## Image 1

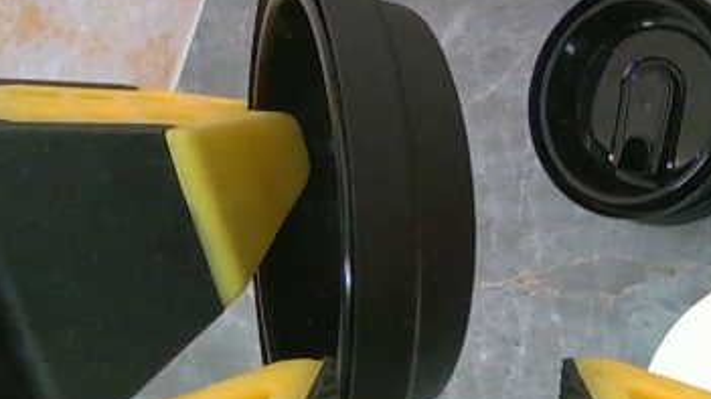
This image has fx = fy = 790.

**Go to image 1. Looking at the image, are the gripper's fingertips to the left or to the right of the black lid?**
Left.

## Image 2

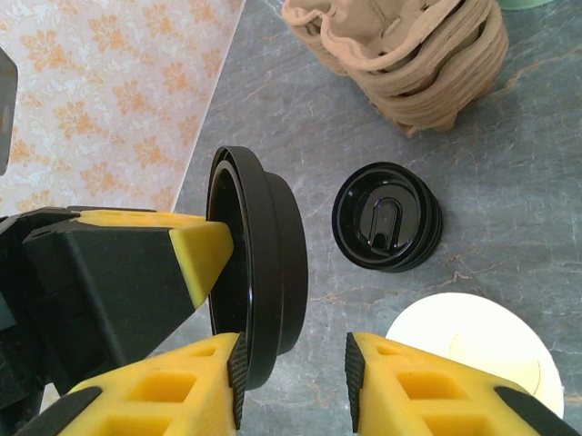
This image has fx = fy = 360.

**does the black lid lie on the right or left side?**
Right.

